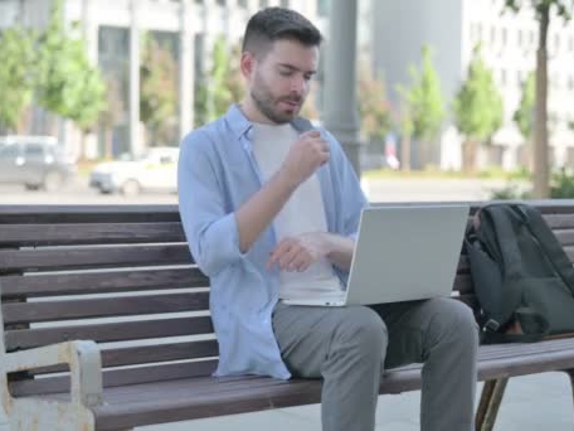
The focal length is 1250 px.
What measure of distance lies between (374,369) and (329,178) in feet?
2.54

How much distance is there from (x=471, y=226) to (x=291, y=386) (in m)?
1.48

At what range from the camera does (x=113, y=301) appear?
12.0 ft

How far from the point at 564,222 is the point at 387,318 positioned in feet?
5.95

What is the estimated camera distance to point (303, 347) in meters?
3.35

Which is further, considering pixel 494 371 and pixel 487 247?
pixel 487 247

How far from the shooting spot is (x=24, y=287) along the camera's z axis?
3.50 metres

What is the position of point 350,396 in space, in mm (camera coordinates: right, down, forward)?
(158, 450, 3120)

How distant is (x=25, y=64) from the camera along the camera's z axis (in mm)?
49638

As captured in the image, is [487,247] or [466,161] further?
[466,161]

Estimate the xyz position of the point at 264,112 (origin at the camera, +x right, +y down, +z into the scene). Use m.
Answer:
(-0.06, -0.29, 3.57)

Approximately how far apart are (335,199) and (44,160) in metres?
33.6

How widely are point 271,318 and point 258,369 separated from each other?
170 millimetres

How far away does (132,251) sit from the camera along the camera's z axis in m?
3.75

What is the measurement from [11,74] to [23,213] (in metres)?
47.1

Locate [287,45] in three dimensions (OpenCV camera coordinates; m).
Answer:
(0.00, -0.47, 3.46)

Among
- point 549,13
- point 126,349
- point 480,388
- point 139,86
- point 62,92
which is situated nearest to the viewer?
point 126,349

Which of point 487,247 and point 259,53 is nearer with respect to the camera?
point 259,53

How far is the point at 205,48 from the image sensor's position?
65796 mm

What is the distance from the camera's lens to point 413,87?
235 ft

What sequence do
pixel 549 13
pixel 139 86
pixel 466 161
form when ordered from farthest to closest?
pixel 466 161, pixel 139 86, pixel 549 13

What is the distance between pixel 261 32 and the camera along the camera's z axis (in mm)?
3489

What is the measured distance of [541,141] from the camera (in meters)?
16.1
